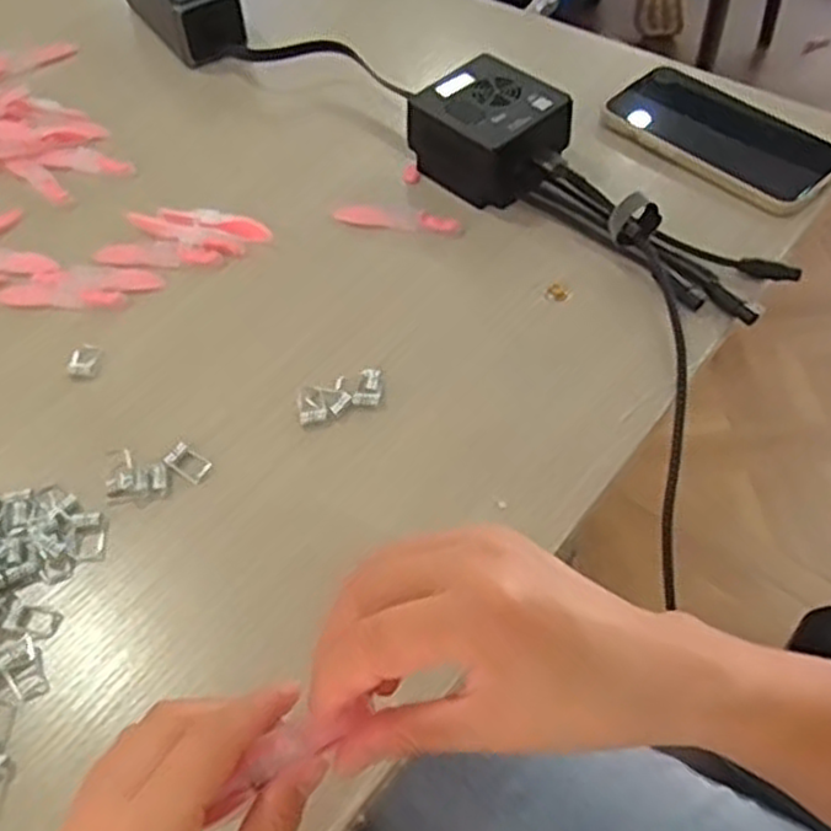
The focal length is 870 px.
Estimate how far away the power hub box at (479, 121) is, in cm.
54.3
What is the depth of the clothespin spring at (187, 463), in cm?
44.1
